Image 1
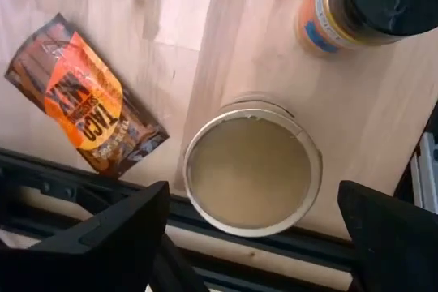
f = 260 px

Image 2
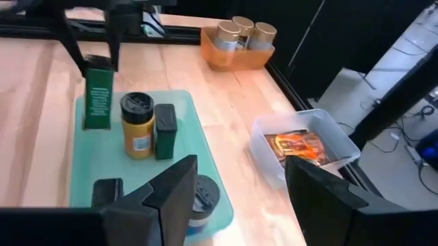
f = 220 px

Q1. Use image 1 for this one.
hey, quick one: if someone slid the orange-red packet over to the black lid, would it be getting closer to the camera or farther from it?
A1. Closer

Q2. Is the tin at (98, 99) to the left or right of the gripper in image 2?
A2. Left

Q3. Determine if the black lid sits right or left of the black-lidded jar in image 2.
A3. Left

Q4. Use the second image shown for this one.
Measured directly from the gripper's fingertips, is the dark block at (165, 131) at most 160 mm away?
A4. No

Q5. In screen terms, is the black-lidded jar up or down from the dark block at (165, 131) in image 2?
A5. Down

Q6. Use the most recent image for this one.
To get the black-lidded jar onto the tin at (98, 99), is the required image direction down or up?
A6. Up

